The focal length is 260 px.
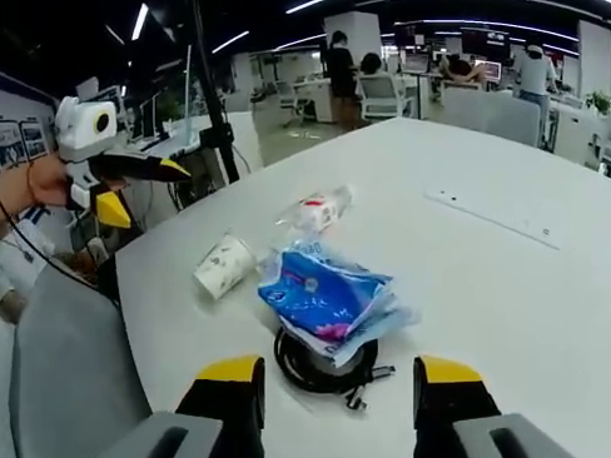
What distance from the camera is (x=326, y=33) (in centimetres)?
450.5

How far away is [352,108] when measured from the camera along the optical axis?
129.69 inches

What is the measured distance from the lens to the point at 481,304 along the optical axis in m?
0.258

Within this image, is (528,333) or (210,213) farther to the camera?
(210,213)

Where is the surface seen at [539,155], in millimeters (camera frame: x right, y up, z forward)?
(750, 256, 585)

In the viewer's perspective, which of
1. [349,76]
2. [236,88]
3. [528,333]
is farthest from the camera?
[236,88]

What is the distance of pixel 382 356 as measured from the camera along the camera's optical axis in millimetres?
243

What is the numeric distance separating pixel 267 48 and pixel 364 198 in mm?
5590

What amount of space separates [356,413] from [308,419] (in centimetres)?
4.6

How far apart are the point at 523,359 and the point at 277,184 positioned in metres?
0.600

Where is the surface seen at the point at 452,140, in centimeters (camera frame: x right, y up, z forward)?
(47.3, 29.7, 73.4)

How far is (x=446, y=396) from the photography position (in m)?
0.064

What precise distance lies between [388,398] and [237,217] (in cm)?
44.7

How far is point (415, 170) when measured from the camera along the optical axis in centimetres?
58.1

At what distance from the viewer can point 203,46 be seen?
0.570m

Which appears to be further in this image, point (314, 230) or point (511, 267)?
point (314, 230)

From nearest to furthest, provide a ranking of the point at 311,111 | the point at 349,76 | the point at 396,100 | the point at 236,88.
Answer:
the point at 396,100, the point at 349,76, the point at 311,111, the point at 236,88

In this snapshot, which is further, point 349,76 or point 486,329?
point 349,76

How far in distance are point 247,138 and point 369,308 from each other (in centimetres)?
214.3

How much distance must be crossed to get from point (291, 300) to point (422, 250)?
207 millimetres

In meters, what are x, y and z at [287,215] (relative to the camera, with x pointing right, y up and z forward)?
(-0.028, 0.021, 0.410)

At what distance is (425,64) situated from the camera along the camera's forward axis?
8.761ft

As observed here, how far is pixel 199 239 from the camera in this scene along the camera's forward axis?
50.3 cm
